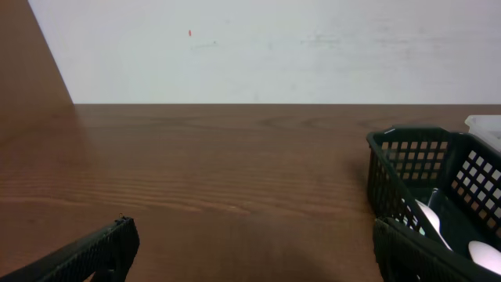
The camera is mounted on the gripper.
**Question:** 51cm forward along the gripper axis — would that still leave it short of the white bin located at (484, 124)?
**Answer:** Nope.

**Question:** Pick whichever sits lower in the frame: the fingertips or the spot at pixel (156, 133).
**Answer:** The fingertips.

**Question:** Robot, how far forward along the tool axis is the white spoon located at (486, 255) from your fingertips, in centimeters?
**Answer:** About 10.2cm.

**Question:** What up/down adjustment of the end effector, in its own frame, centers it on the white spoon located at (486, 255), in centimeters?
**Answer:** Down: 13.6cm.

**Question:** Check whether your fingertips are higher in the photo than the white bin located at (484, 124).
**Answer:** Nope.

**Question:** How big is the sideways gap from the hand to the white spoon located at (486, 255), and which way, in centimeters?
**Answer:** Right: 22.9cm.

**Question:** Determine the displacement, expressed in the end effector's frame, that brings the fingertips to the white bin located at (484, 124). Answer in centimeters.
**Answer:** Right: 30.8cm, then down: 5.5cm, then forward: 23.9cm.

